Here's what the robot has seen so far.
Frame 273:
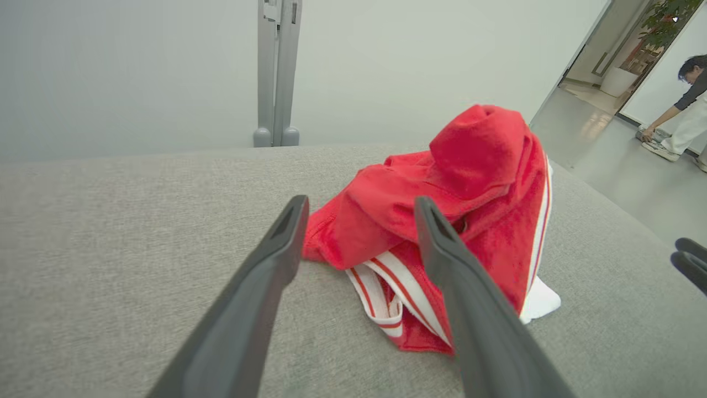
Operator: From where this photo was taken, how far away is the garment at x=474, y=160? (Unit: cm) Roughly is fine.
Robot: 14
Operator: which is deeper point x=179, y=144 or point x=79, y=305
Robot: point x=179, y=144
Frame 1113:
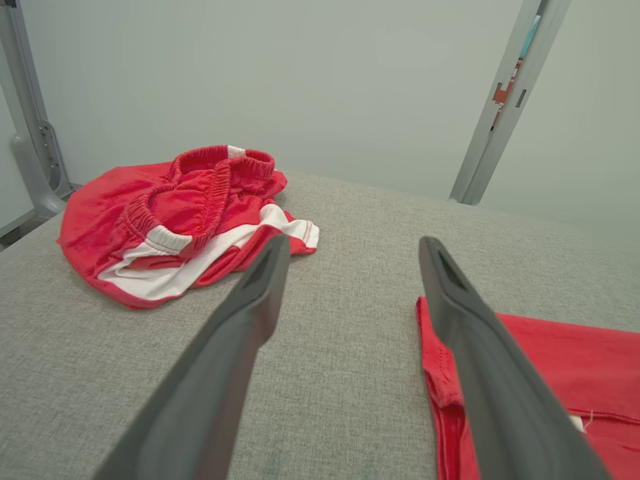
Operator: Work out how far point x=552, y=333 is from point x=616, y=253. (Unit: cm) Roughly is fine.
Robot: 24
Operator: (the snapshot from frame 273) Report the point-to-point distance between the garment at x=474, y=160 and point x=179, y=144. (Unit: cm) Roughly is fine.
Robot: 61
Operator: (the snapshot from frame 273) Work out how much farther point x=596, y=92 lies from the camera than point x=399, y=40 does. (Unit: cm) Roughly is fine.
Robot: 306
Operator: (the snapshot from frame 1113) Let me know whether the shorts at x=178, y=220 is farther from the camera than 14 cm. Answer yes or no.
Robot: Yes
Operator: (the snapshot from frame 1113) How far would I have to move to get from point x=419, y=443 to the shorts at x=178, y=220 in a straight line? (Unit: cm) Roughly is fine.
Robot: 21
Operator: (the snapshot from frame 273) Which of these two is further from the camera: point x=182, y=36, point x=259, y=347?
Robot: point x=182, y=36
